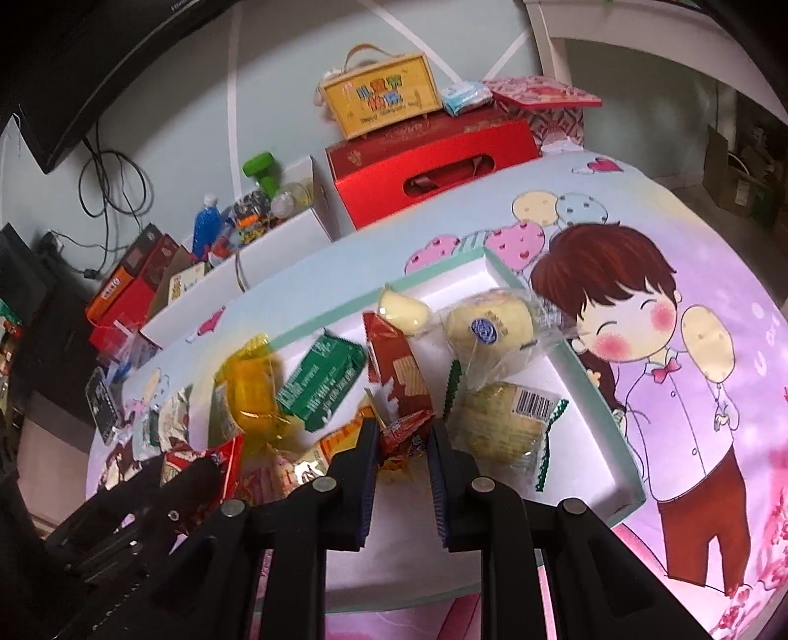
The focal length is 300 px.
Estimate the actual length of the green packet at pixel 332,365.
(1) 0.017 meters
(2) 0.072 meters
(3) 0.035 meters
(4) 0.008 meters
2
Work out whether the green packet at pixel 332,365 or the white tray at pixel 403,567 is the more distant one.
(1) the white tray
(2) the green packet
2
